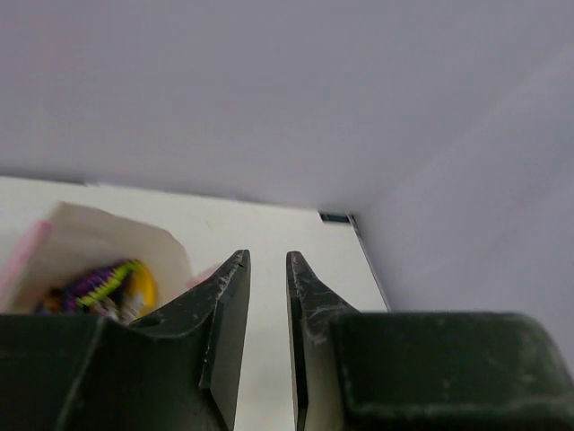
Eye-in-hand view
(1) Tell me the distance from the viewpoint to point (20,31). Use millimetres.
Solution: The camera is 421 millimetres from point (20,31).
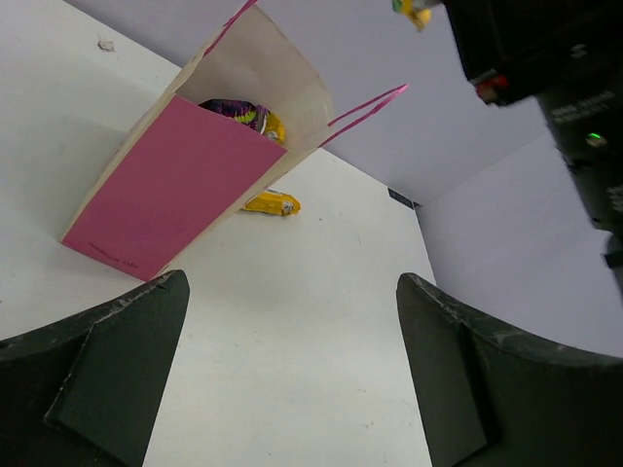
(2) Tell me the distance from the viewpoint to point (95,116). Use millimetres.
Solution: The camera is 534 millimetres from point (95,116).
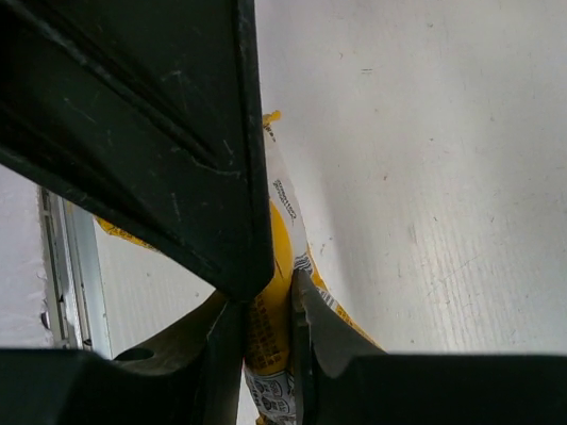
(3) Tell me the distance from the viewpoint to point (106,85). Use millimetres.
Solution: The camera is 83 millimetres from point (106,85).
